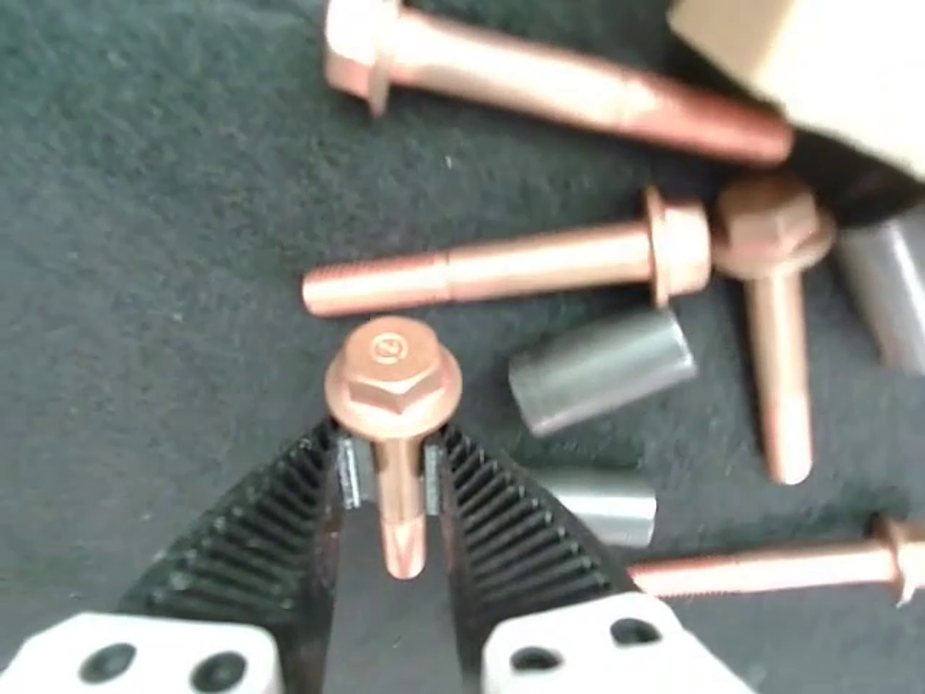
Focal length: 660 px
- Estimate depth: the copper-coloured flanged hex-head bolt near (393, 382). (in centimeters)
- 10.6 cm.
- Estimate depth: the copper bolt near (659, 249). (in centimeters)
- 10.8 cm.
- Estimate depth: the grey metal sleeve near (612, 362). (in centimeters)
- 12.1 cm.
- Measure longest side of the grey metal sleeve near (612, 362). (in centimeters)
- 3.4 cm.
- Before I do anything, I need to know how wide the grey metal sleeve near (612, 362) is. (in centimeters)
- 1.6 cm.
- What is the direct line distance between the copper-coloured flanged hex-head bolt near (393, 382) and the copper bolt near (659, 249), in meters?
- 0.048 m.
